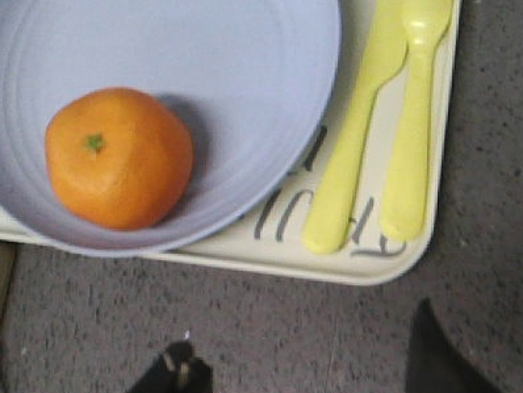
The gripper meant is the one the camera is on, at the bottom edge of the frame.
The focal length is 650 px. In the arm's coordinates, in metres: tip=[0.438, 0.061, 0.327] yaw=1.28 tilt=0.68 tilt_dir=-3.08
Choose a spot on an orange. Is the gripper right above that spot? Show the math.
Orange: at (118, 151)
Going straight down, the gripper lands at: (422, 385)
Gap right in the image ≈ -0.124 m
Gap up in the image ≈ 0.107 m
Image right, in the arm's axes = (cos(yaw), sin(yaw)) = (cos(1.28), sin(1.28)) = (0.287, 0.958)
Image up, in the arm's axes = (-sin(yaw), cos(yaw)) = (-0.958, 0.287)
Move = gap right × image right + gap up × image up = -0.124 × (0.287, 0.958) + 0.107 × (-0.958, 0.287) = (-0.138, -0.088) m
New position = tip + move = (0.438, 0.061) + (-0.138, -0.088) = (0.300, -0.027) m
Length of the move = √((-0.138)² + (-0.088)²) = 0.164 m
Lined up (within 0.02 m)? 0.164 ≥ 0.02, so no
